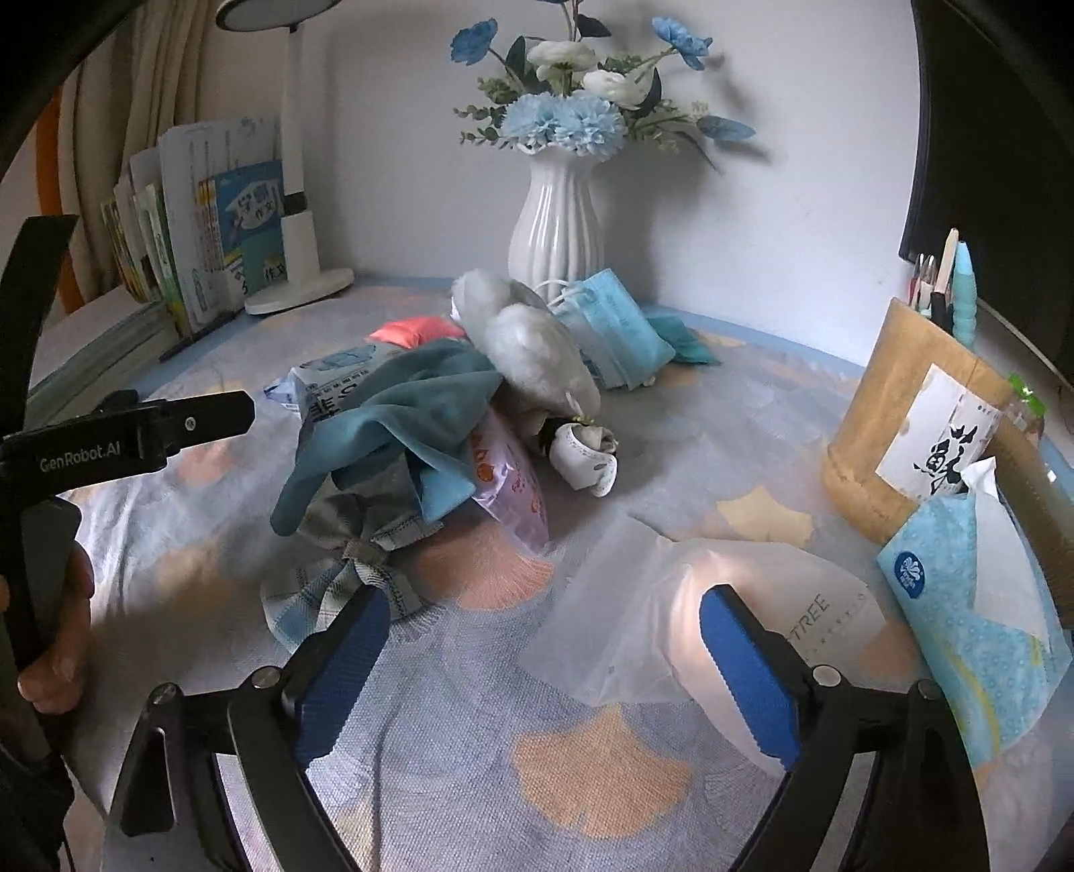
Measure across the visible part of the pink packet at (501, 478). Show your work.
Physical span ≈ 5.7 cm
Opposite edges: (474, 430), (541, 550)
Span in the image = √((541 - 474)² + (550 - 430)²) = 137 px
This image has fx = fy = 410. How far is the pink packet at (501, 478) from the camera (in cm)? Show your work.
Distance from the camera = focal length · physical span / span in the image = 410 · 5.7 / 137 = 17.1 cm
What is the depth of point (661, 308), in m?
0.43
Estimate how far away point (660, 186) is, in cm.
37.1
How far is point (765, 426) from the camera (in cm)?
25.7
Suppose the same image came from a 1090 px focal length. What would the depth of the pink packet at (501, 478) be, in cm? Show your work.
Distance from the camera = focal length · physical span / span in the image = 1090 · 5.7 / 137 = 45.4 cm
